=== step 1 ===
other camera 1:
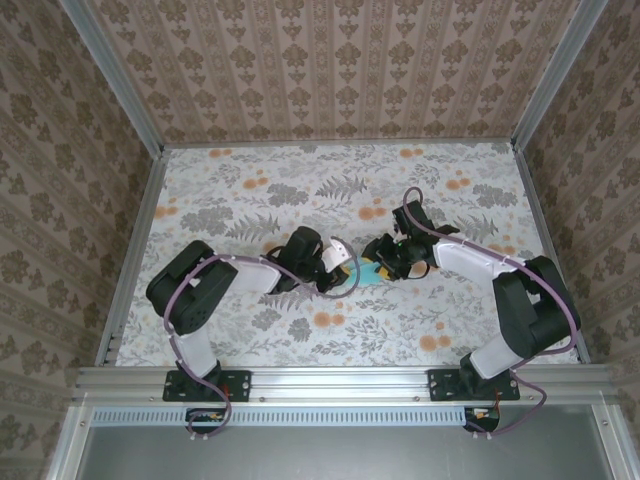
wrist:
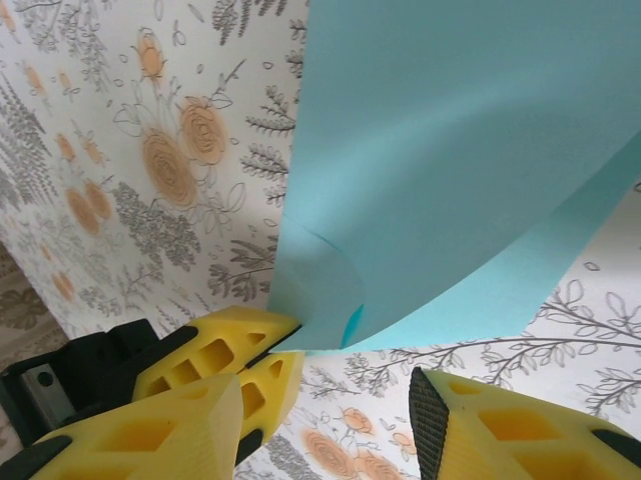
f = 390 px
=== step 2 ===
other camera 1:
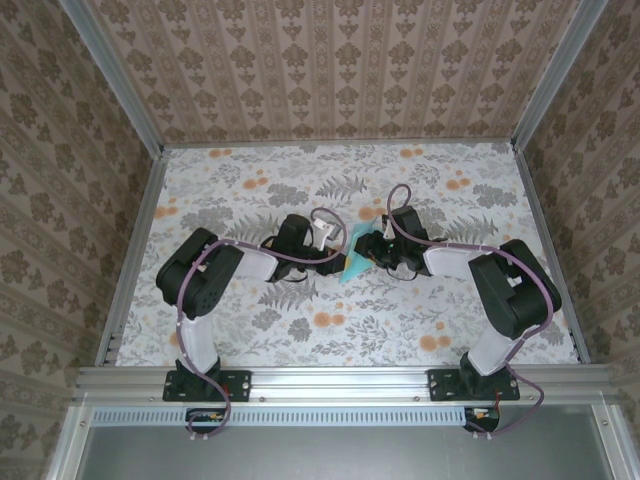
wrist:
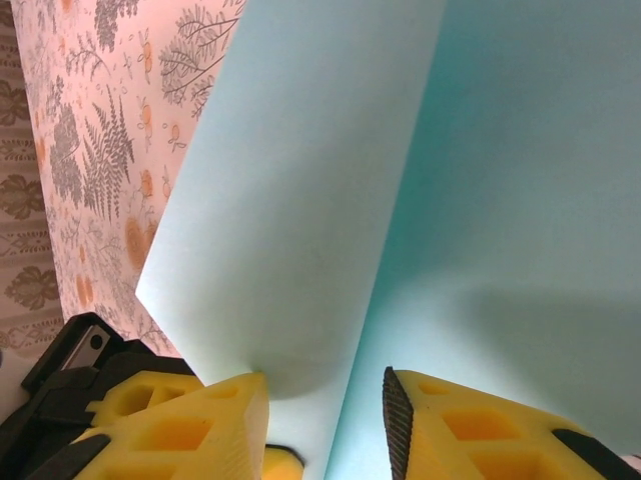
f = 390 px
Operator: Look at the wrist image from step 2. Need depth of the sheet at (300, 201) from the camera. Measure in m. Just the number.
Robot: 0.090
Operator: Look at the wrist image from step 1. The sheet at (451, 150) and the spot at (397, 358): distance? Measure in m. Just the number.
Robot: 0.092
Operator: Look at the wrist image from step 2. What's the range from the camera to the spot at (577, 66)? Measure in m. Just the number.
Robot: 0.080
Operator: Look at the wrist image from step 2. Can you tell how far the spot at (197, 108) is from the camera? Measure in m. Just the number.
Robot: 0.196
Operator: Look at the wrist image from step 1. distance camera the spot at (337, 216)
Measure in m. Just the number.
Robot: 0.144
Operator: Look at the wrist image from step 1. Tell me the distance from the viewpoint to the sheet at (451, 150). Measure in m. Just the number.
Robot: 0.108
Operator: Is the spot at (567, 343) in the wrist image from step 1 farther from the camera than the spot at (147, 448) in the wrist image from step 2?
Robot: yep
